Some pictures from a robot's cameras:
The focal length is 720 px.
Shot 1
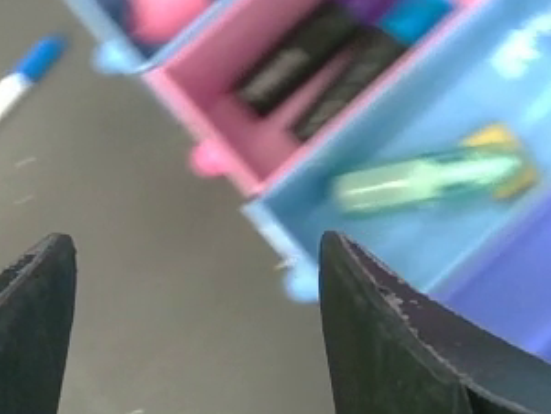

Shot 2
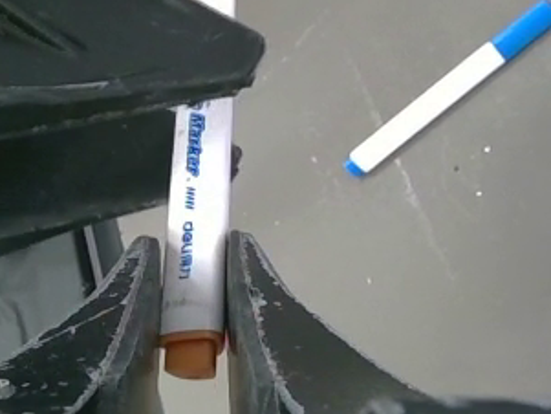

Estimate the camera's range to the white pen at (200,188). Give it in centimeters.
From the viewpoint of this photo, the white pen at (200,188) is 14.9cm away.
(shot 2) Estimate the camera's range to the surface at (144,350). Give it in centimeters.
The surface at (144,350) is at a depth of 8.8cm.
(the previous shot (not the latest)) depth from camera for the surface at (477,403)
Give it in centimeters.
From where the picture was taken, the surface at (477,403) is about 7.0cm away.
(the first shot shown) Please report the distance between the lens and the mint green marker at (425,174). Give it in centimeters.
The mint green marker at (425,174) appears at a camera distance of 34.4cm.
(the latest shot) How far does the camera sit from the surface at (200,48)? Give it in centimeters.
The depth at the surface at (200,48) is 13.7cm.
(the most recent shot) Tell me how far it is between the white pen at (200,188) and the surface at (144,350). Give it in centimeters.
The distance separating the white pen at (200,188) and the surface at (144,350) is roughly 6.5cm.
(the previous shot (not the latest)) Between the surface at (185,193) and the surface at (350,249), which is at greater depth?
For the surface at (185,193) versus the surface at (350,249), the deeper object is the surface at (185,193).
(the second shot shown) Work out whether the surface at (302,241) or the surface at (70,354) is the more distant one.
Comparing the surface at (70,354) and the surface at (302,241), the more distant object is the surface at (302,241).
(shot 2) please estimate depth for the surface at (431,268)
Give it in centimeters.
The surface at (431,268) appears at a camera distance of 35.0cm.
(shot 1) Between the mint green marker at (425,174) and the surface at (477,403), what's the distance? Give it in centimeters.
In the real scene, the mint green marker at (425,174) and the surface at (477,403) are separated by 28.0cm, point to point.
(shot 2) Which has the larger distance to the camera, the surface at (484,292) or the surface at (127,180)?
Depth comparison of the surface at (484,292) and the surface at (127,180): the farther is the surface at (484,292).
